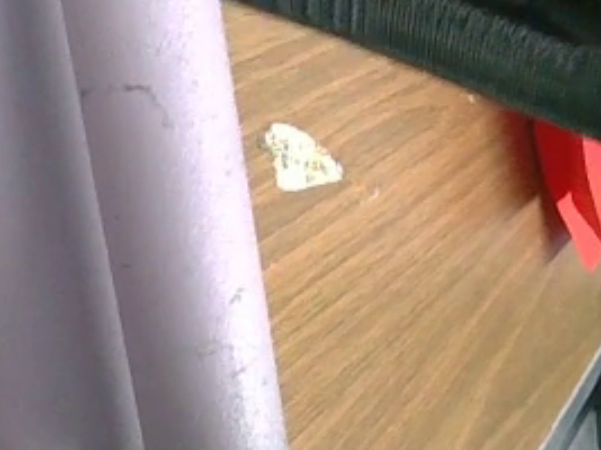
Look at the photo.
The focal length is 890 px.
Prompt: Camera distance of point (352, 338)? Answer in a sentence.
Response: The camera sees point (352, 338) at a depth of 0.201 meters.

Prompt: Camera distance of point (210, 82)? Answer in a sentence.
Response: The camera sees point (210, 82) at a depth of 0.075 meters.

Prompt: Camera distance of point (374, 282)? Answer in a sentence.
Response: The camera sees point (374, 282) at a depth of 0.209 meters.

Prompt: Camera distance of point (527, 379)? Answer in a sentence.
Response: The camera sees point (527, 379) at a depth of 0.296 meters.

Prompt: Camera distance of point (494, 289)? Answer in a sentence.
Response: The camera sees point (494, 289) at a depth of 0.271 meters.

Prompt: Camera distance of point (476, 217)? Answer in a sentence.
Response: The camera sees point (476, 217) at a depth of 0.259 meters.

